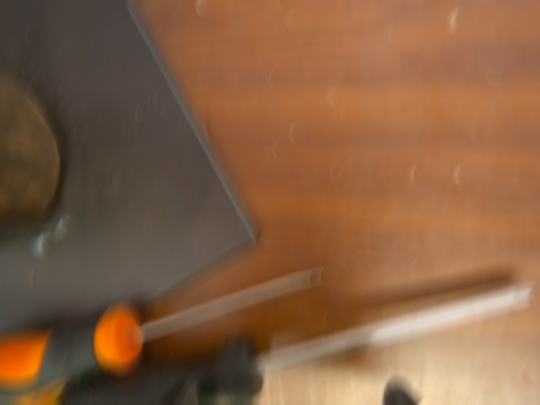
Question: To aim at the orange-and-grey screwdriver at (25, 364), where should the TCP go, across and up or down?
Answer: 91 millimetres left; 3 millimetres up

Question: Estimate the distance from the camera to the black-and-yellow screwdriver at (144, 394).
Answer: 99 millimetres

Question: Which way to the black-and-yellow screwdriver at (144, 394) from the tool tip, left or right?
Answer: left

